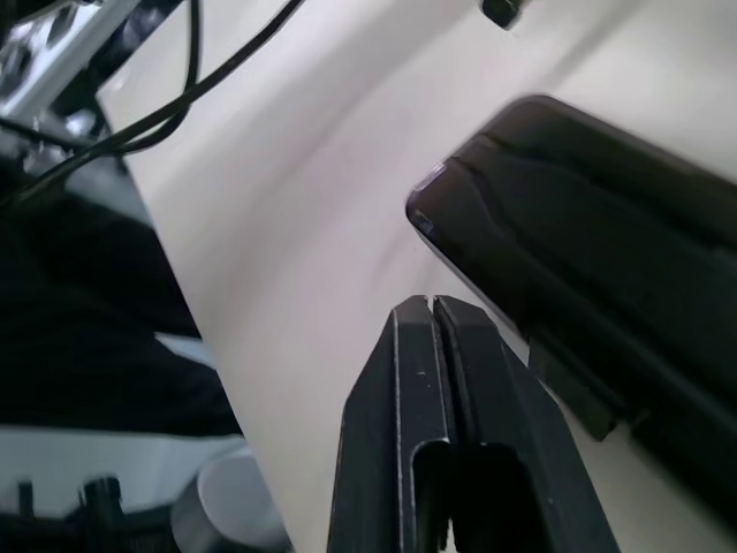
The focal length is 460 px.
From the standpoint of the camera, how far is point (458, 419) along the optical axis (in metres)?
0.062

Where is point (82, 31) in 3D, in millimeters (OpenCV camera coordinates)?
(-588, -509, 937)

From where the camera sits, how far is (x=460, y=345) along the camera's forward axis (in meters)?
0.071

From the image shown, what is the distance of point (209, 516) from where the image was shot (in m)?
0.388

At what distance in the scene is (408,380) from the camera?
2.58 inches

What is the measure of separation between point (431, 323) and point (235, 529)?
392 millimetres

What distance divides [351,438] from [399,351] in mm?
16

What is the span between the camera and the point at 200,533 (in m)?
0.378

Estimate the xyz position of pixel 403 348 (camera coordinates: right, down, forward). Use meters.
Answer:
(0.006, 0.011, 0.071)

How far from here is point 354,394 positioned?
0.067 metres

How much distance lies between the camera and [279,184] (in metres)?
0.287

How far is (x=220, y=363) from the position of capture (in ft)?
0.806

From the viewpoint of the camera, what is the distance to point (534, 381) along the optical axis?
6.6 cm

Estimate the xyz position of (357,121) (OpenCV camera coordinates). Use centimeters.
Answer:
(-0.4, -9.3, 27.5)
